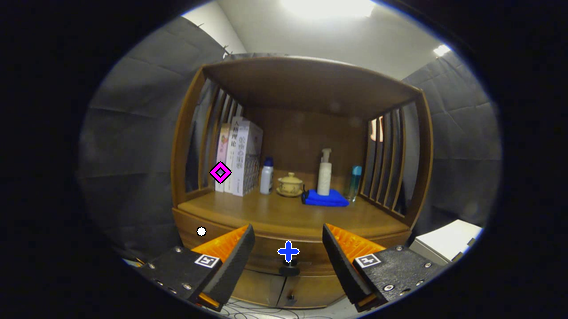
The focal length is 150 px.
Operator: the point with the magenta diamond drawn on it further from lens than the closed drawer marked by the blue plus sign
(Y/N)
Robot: Y
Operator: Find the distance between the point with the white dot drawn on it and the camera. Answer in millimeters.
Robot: 224
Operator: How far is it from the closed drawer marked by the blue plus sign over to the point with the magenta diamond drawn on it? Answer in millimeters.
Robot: 313
